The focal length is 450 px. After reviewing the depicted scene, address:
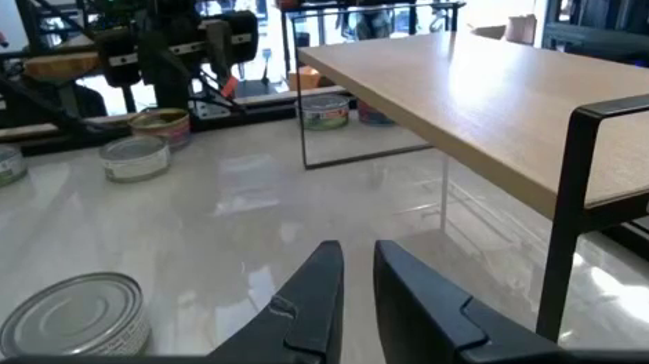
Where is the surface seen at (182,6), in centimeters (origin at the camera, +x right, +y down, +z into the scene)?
(-15.9, -19.8, 51.0)

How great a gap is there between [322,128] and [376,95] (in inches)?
14.82

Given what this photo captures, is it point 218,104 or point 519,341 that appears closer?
point 519,341

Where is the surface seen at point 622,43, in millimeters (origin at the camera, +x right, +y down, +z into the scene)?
(1829, -853, 2755)

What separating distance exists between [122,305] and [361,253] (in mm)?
193

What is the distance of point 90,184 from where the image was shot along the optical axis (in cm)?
56.2

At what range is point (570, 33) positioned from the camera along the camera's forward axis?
3.041 metres

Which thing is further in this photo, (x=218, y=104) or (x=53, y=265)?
(x=218, y=104)

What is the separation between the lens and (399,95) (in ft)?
0.983

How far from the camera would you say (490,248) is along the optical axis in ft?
1.275

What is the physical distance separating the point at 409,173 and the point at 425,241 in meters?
0.148

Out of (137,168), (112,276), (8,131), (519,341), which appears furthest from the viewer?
(8,131)

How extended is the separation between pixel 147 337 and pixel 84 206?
10.42 inches

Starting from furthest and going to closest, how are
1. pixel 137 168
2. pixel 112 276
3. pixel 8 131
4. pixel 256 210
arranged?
pixel 8 131 > pixel 137 168 > pixel 256 210 > pixel 112 276

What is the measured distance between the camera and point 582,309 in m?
0.313

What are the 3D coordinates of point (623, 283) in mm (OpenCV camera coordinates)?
(227, 77, 336)

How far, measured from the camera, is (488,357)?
0.055 meters

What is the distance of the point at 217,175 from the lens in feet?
1.840

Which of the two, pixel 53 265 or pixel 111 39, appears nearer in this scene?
pixel 53 265

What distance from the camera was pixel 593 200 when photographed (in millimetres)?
158

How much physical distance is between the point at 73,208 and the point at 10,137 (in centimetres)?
30.7

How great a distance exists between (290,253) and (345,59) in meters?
0.192

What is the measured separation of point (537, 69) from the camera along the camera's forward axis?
33.5 cm
